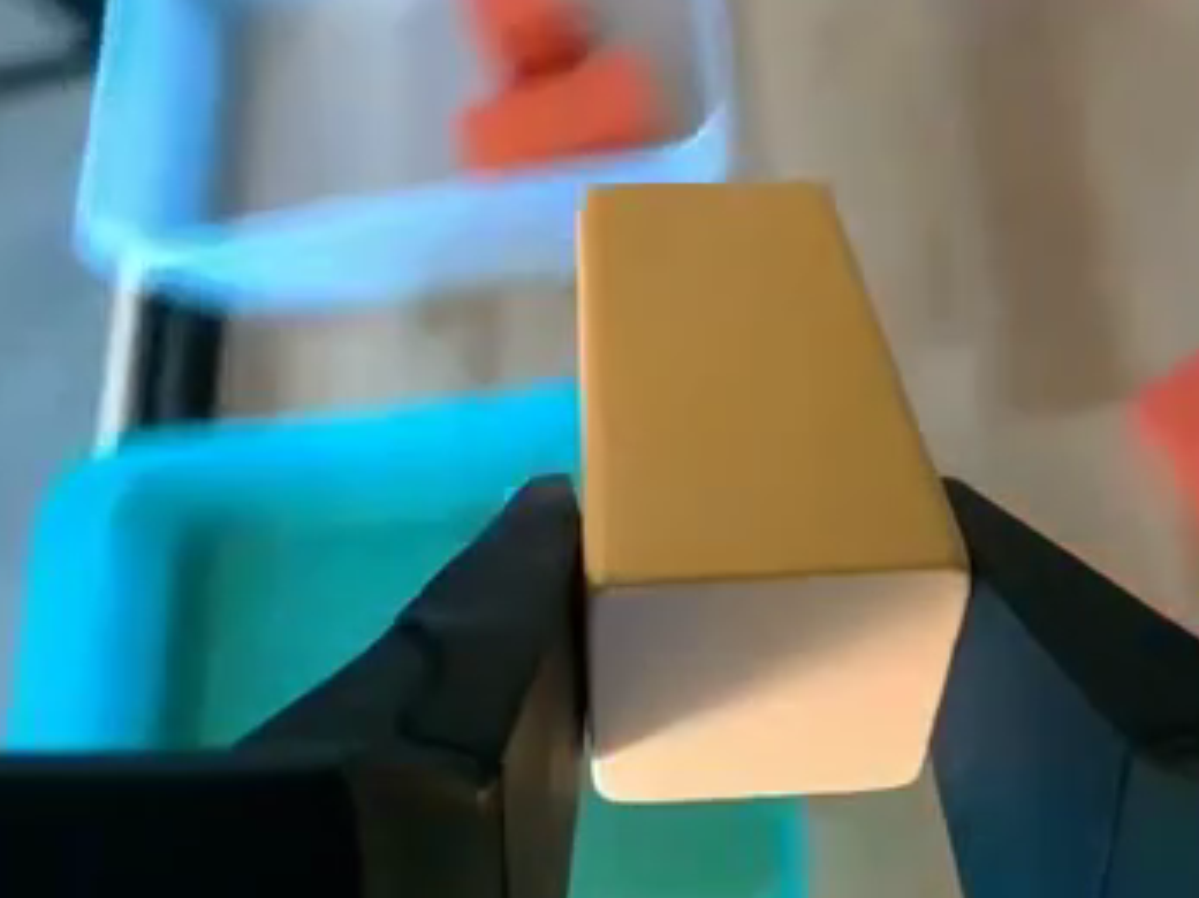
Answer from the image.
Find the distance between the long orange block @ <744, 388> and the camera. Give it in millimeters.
about 102 millimeters
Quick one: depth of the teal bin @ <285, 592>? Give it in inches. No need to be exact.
about 13 inches
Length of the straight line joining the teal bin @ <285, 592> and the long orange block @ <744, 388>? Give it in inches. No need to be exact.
about 10 inches
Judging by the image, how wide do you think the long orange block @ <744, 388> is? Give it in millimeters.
about 29 millimeters
